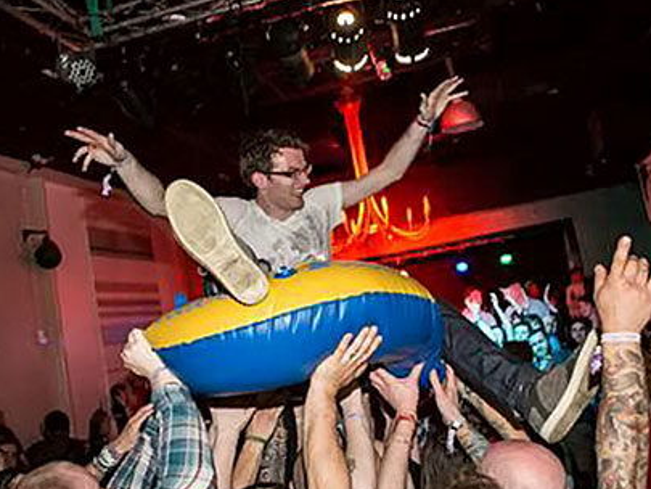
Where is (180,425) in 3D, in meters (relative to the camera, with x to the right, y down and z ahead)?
(-0.35, 0.44, 1.79)

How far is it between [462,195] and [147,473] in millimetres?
10716

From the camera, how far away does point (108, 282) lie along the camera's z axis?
951cm

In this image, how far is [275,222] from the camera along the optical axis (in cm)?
265

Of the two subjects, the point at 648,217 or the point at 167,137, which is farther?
the point at 648,217

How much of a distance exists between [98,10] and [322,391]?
4.40 m

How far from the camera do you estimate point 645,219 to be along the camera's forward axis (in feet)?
39.0

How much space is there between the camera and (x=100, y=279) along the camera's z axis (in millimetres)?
9332

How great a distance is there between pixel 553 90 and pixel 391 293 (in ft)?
26.8

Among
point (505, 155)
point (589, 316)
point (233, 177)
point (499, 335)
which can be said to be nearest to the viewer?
point (589, 316)

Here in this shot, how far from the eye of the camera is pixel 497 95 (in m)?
9.47

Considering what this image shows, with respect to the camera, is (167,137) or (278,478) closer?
(278,478)

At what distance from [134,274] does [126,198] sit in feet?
3.44

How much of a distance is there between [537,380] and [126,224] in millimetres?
8813

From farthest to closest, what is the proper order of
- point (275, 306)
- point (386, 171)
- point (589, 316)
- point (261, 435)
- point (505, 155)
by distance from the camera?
1. point (505, 155)
2. point (589, 316)
3. point (386, 171)
4. point (261, 435)
5. point (275, 306)

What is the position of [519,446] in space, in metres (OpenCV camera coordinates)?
(0.47, 0.48, 1.71)

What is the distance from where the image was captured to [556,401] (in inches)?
76.6

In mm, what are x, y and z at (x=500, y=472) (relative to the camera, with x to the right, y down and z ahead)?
(402, 521, 1640)

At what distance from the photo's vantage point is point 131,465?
7.07ft

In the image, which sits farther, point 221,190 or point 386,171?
point 221,190

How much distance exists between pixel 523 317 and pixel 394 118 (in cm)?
453

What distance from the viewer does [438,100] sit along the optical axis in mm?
2796

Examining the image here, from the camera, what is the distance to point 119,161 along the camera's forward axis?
2440mm
